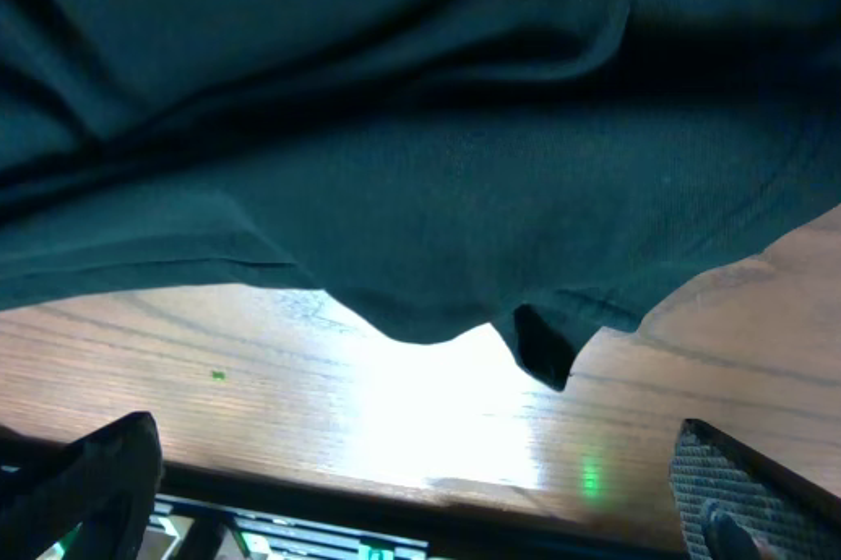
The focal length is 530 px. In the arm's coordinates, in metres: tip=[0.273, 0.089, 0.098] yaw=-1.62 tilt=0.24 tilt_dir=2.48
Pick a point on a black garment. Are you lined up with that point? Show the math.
Black garment: pixel (473, 151)
Going straight down, the gripper lands at: (458, 201)
Gap right in the picture ≈ 0.004 m
Gap up in the picture ≈ 0.016 m
Picture right, in the arm's axes = (cos(yaw), sin(yaw)) = (cos(-1.62), sin(-1.62)) = (-0.049, -0.999)
Picture up, in the arm's axes = (-sin(yaw), cos(yaw)) = (0.999, -0.049)
Move = gap right * picture right + gap up * picture up = 0.004 * (-0.049, -0.999) + 0.016 * (0.999, -0.049) = (0.016, -0.005) m
Goal = tip + move = (0.273, 0.089) + (0.016, -0.005) = (0.289, 0.084) m
Length of the move = sqrt(0.016^2 + (-0.005)^2) = 0.017 m
Lined up (within 0.02 m)? 0.017 < 0.02, so yes
